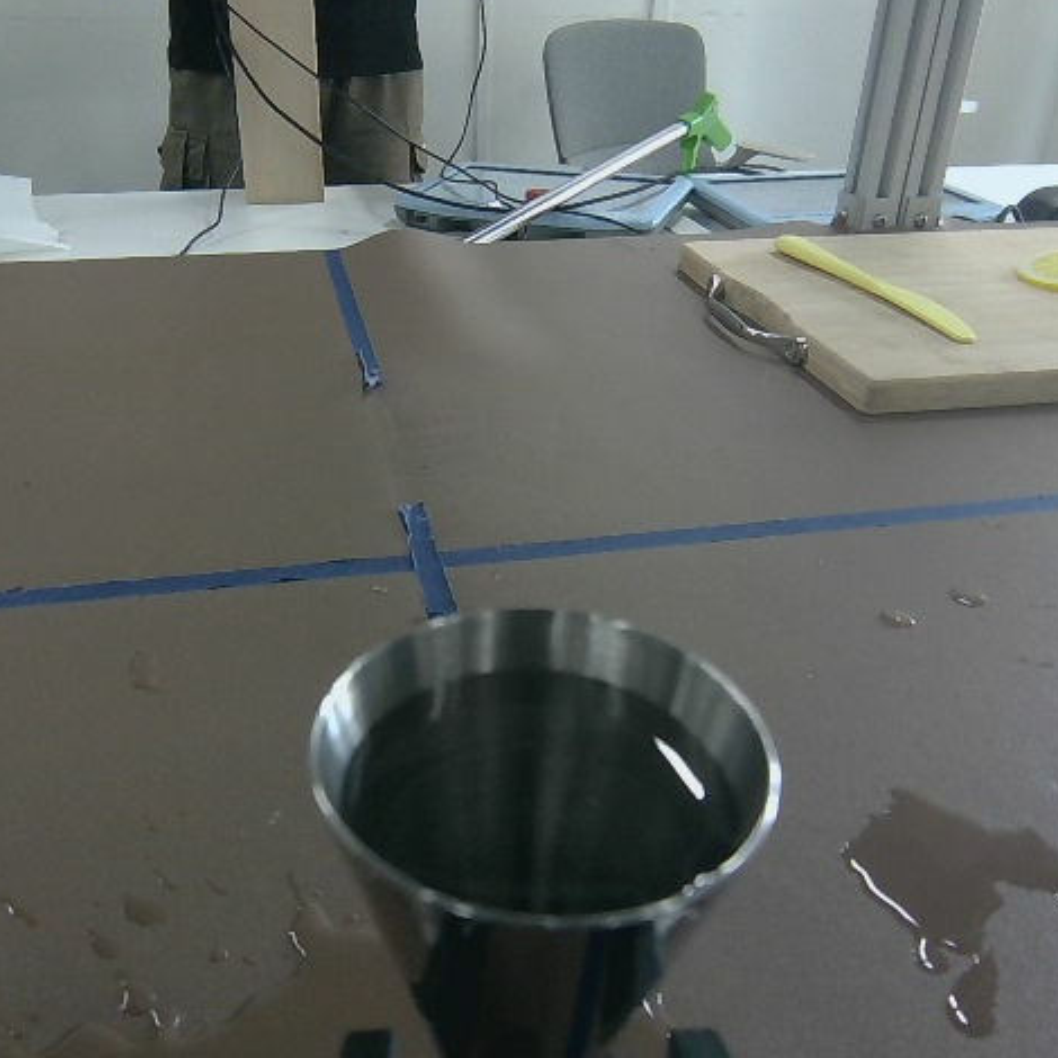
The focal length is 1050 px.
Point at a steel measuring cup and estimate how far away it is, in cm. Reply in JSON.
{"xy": [543, 881], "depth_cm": 15.0}
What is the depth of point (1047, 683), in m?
0.307
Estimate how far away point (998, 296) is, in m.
0.572
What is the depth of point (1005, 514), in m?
0.394
